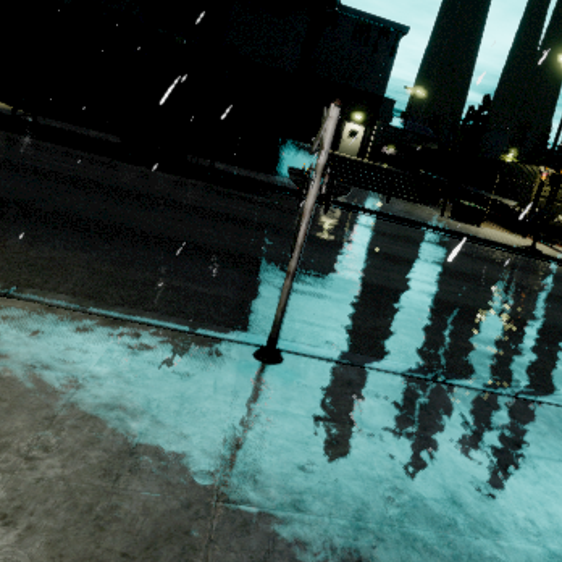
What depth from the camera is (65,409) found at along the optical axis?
14.5ft

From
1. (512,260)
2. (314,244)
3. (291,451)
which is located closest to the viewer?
(291,451)

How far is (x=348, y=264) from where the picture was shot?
1225 cm

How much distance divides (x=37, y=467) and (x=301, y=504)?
1.74 metres

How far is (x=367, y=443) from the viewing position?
15.8ft

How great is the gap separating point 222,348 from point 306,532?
2595mm

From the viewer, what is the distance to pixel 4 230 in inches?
348

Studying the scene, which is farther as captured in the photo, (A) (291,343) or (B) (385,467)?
(A) (291,343)

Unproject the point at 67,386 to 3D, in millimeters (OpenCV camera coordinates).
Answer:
(-1691, 818, 4687)

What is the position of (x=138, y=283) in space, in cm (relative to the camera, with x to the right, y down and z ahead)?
(-201, -2, 798)

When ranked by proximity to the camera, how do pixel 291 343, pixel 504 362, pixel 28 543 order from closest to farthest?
pixel 28 543 < pixel 291 343 < pixel 504 362

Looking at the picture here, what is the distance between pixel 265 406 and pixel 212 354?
3.32 feet

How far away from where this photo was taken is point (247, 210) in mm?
15574

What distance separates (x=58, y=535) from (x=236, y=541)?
0.99 meters

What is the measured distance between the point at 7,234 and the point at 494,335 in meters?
8.51

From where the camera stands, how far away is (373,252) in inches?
562

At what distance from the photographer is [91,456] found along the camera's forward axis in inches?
157

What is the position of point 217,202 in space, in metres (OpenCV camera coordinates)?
(-1.80, -2.38, 15.58)

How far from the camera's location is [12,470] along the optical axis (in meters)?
3.72

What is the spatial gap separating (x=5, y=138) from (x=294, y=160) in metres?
15.3

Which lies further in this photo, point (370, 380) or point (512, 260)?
point (512, 260)

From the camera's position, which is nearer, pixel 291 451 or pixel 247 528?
pixel 247 528

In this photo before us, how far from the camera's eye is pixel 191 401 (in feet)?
15.9
